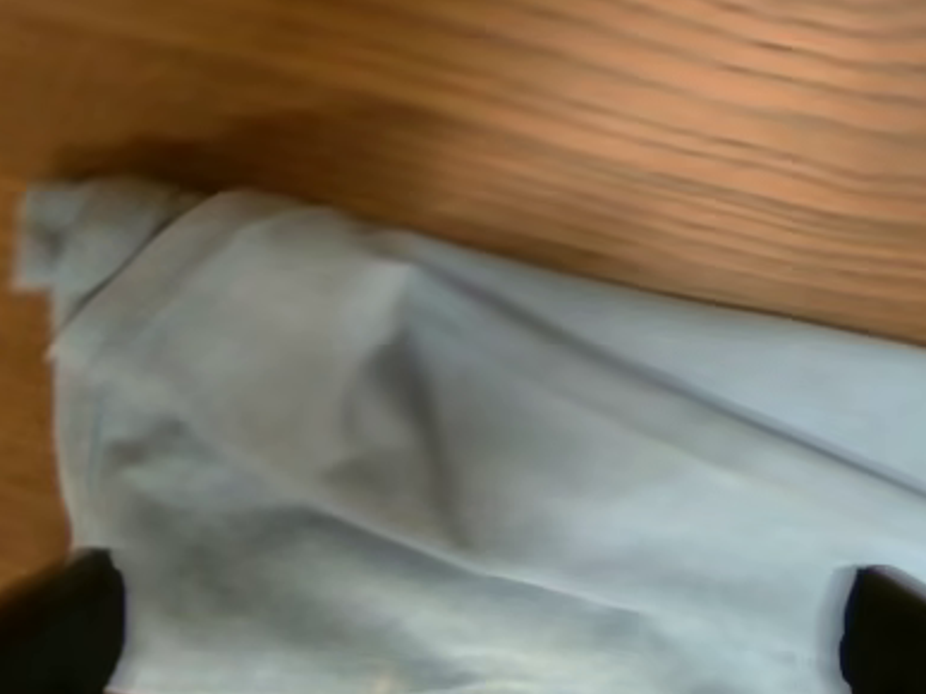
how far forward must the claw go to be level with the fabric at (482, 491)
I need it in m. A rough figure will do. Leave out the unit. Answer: 0.10
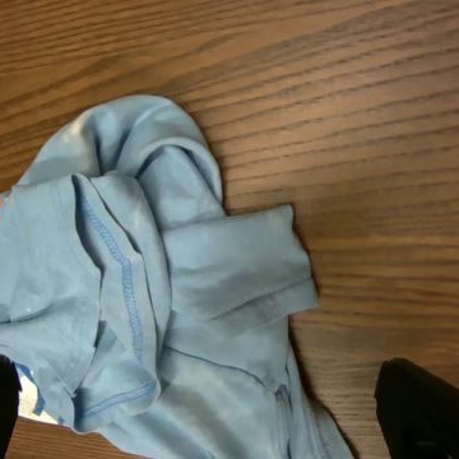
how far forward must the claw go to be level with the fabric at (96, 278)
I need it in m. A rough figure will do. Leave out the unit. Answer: 0.13
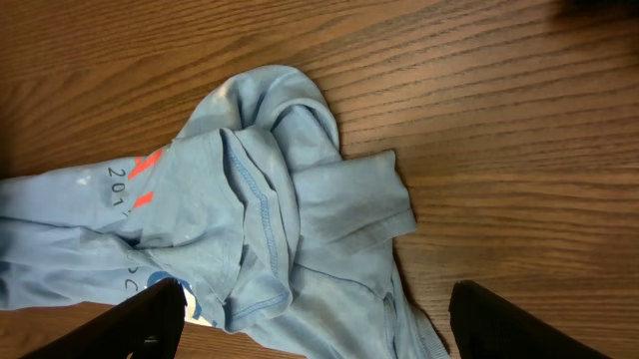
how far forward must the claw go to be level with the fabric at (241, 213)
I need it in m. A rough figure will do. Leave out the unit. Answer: 0.13
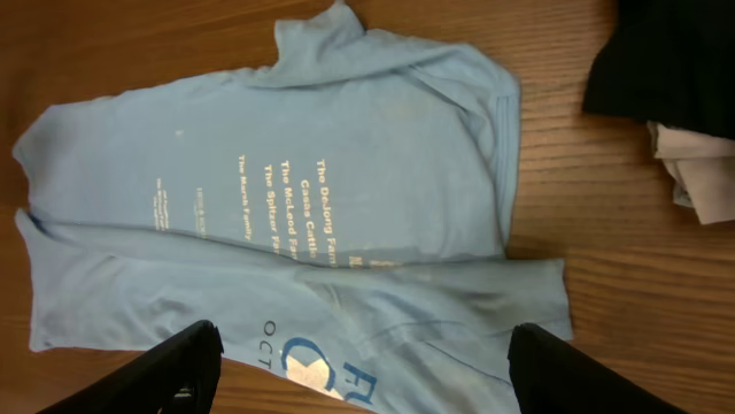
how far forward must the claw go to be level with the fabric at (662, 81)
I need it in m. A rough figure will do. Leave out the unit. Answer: 0.14
